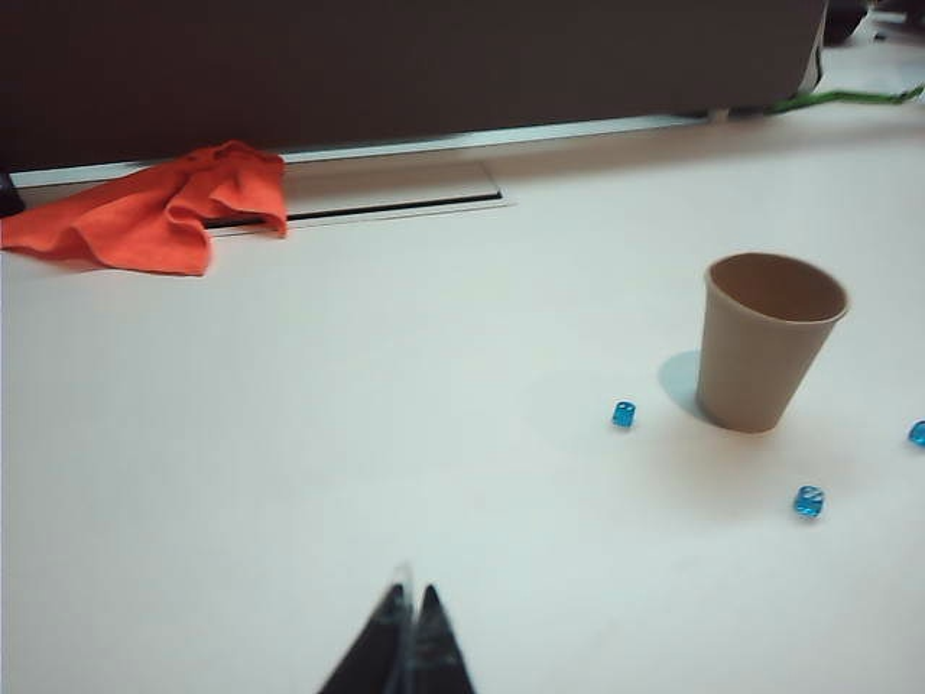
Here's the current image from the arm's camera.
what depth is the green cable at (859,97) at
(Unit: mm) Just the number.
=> 892
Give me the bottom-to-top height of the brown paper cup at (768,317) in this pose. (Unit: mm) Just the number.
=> 93
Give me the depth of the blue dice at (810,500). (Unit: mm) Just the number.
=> 356
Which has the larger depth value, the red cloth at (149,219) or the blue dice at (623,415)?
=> red cloth
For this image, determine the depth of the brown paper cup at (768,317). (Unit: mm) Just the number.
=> 348
